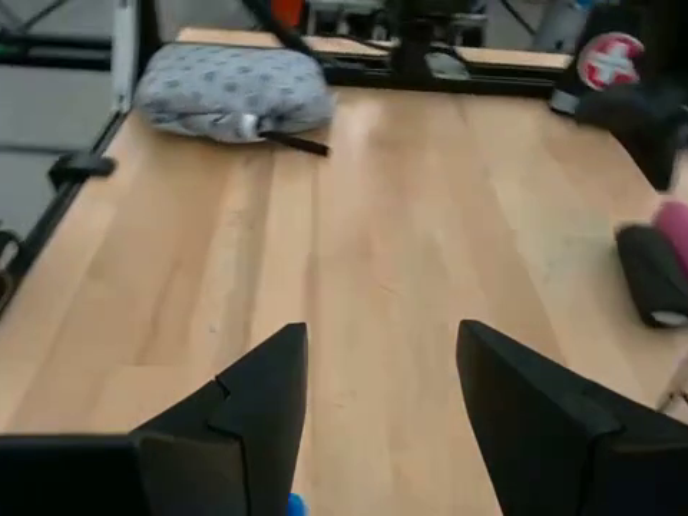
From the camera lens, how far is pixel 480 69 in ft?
2.259

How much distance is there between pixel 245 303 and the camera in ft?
1.185

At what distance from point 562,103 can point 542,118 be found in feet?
0.104

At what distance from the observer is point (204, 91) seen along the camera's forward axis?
1.618ft

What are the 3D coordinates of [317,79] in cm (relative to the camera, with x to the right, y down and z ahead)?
(-3.1, -20.8, 54.0)

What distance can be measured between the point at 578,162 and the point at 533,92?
168mm

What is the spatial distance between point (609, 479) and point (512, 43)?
3364 millimetres

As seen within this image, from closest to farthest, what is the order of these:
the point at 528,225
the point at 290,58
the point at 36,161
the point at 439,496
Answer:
the point at 439,496
the point at 528,225
the point at 290,58
the point at 36,161

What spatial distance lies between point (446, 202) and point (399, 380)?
218mm

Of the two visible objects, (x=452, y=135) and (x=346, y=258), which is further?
(x=452, y=135)

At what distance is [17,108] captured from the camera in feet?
7.186

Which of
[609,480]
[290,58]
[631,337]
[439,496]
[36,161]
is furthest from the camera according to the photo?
[36,161]

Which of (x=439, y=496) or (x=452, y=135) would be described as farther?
(x=452, y=135)

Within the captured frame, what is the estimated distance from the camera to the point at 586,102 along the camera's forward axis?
0.316 meters

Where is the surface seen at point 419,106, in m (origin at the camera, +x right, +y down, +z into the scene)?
(0.101, -0.204, 0.628)

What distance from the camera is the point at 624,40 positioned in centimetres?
55.6

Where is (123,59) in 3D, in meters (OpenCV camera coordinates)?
(-0.270, -0.243, 0.560)

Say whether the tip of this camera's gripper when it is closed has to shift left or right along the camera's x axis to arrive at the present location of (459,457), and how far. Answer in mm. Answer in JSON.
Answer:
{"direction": "right", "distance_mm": 63}

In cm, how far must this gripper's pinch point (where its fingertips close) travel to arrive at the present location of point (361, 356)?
23.2

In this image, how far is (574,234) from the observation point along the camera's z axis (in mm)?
455

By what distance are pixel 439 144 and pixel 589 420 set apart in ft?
1.736

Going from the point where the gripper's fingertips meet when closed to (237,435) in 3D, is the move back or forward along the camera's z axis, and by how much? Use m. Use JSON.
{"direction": "back", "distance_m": 0.052}

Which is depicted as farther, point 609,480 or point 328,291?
point 328,291

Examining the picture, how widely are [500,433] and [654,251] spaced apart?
396 mm

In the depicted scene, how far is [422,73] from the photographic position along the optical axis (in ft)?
2.134

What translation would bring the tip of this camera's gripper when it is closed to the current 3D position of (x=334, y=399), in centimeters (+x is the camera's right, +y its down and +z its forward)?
(-1.5, 7.5, 19.9)

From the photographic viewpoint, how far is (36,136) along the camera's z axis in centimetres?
202.5
